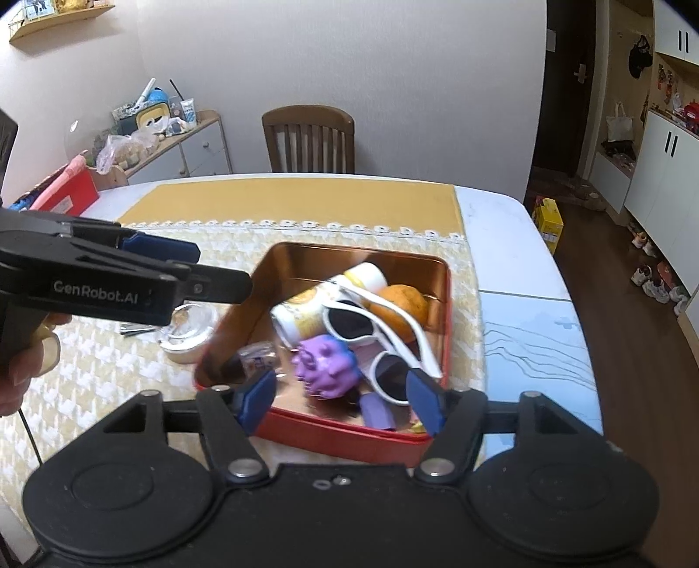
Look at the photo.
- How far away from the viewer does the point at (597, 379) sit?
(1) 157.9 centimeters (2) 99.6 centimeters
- (2) 99.6 centimeters
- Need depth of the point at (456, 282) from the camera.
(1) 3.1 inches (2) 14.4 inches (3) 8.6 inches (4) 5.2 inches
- (2) 14.4 inches
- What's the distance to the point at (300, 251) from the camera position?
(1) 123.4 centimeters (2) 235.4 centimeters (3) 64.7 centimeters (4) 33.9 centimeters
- (4) 33.9 centimeters
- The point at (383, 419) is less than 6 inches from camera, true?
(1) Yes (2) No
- (2) No
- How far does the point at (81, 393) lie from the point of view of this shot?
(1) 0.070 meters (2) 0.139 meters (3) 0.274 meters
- (3) 0.274 meters
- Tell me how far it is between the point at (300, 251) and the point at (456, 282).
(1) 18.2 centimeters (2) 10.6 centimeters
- (1) 18.2 centimeters
